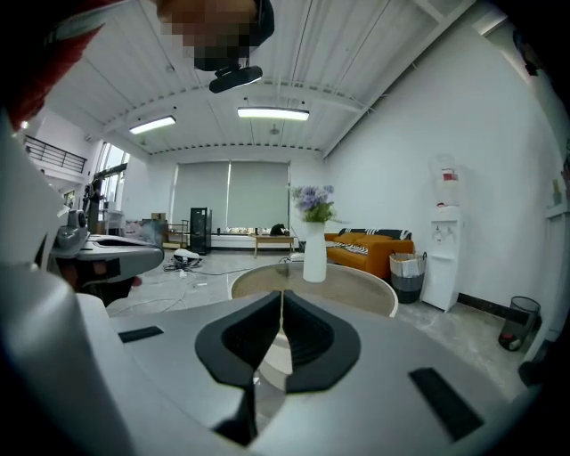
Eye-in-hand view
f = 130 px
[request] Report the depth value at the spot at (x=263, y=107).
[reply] 1.68 m.
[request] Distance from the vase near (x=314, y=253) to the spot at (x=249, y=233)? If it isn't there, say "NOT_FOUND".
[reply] 3.29 m.
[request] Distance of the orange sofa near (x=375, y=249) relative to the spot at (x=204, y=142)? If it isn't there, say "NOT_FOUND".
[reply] 4.34 m.
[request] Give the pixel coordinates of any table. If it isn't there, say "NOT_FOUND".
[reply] (x=352, y=286)
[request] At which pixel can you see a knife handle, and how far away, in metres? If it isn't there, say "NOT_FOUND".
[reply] NOT_FOUND
